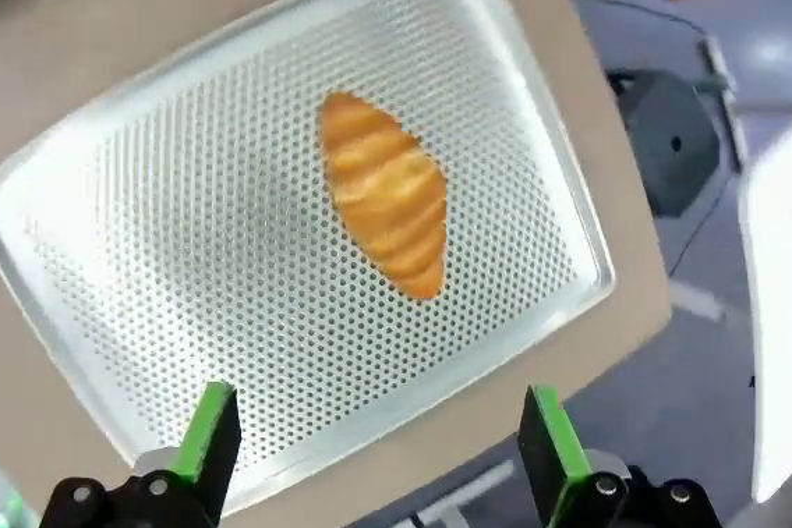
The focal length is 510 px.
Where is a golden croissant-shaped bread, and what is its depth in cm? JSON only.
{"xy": [386, 185], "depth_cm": 29.5}
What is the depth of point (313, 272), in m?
0.340
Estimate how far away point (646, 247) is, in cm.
41.0
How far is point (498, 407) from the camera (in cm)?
40.0
